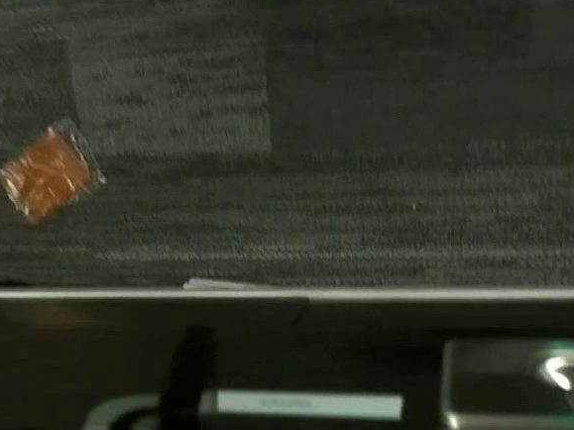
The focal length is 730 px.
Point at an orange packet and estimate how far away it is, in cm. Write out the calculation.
Position in the image: (46, 173)
Edges: (30, 142), (68, 204)
Apparent size = √((68 - 30)² + (204 - 142)²) = 73 px
Physical size ≈ 11.7 cm
Distance = focal length · physical size / apparent size = 730 · 11.7 / 73 = 117.0 cm
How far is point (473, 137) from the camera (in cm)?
107.2
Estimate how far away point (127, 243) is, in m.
1.235
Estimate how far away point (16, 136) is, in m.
1.212
